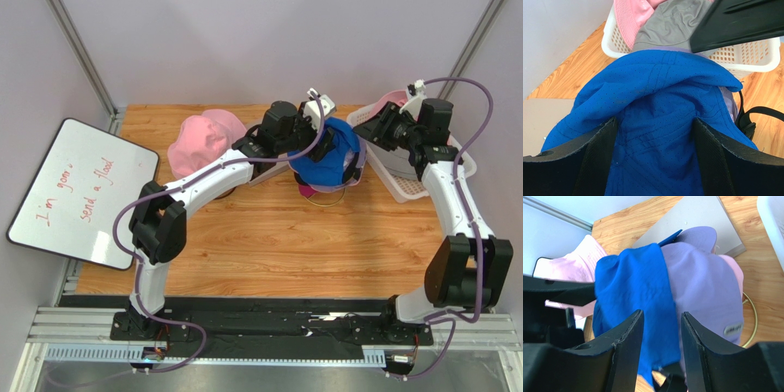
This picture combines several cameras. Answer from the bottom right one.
Measure the sideways offset of the lavender cap at column 706, row 281 from the jaws. Tell me briefly. -> 2 inches to the right, approximately.
If the end effector travels 1 inch straight along where it's pointed, does it stop short of the lavender cap at column 706, row 281? -> yes
